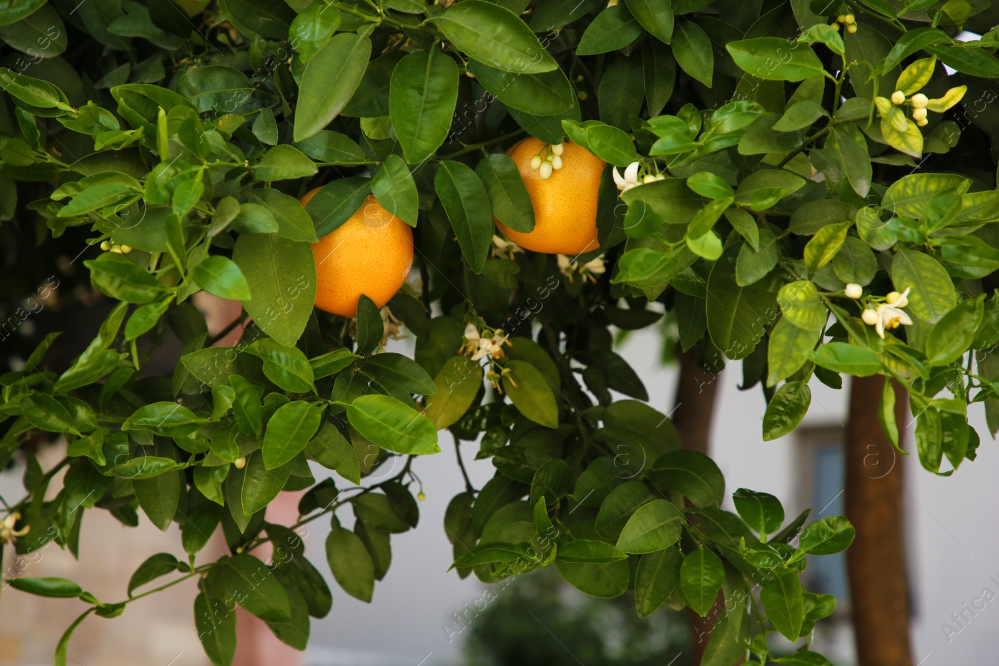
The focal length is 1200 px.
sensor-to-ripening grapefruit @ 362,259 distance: 75 centimeters
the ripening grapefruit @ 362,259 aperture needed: 8 centimeters
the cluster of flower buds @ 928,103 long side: 5 centimeters
